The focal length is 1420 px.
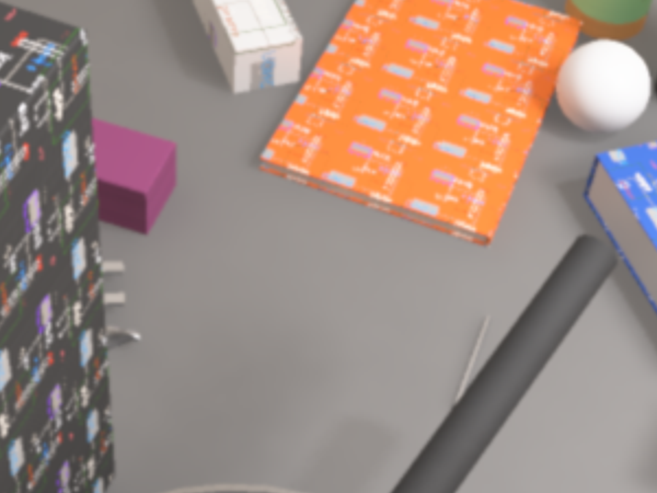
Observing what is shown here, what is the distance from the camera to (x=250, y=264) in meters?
0.800

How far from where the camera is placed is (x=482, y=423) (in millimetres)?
592

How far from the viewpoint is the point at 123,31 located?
91.8 centimetres

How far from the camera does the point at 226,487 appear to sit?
1.883ft

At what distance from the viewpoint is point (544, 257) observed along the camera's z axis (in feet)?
2.690

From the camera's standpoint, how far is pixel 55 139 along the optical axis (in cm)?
49.4

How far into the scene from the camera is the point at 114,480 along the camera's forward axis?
2.308ft

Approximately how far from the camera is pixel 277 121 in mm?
875

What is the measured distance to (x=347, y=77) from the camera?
89.2 centimetres
